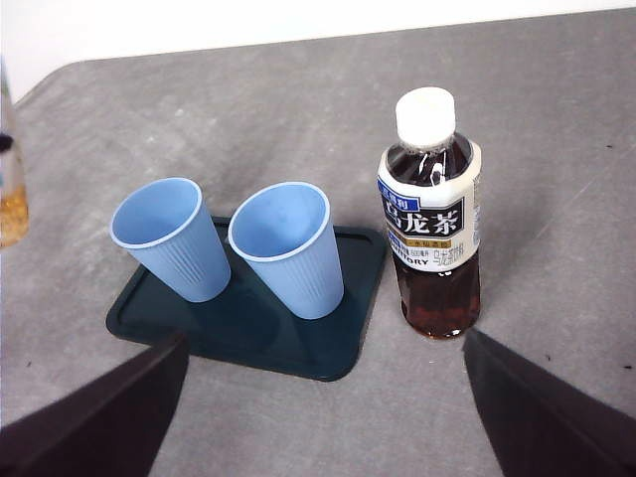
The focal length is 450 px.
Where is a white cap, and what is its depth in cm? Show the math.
Location: (424, 111)
Edge pixels: (425, 87), (425, 147)
Apparent size = 147 − 87 = 60 px
True size ≈ 3.3 cm
Depth = focal length × true size / apparent size = 450 × 3.3 / 60 = 24.8 cm
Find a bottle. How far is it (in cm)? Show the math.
Location: (429, 171)
Edge pixels: (384, 212), (479, 213)
Apparent size = √((479 − 384)² + (213 − 212)²) = 95 px
True size ≈ 5.6 cm
Depth = focal length × true size / apparent size = 450 × 5.6 / 95 = 26.5 cm
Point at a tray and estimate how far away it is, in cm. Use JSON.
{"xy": [243, 327], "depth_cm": 41.4}
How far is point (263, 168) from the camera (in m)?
0.565
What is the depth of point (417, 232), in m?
0.269
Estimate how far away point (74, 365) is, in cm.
43.4
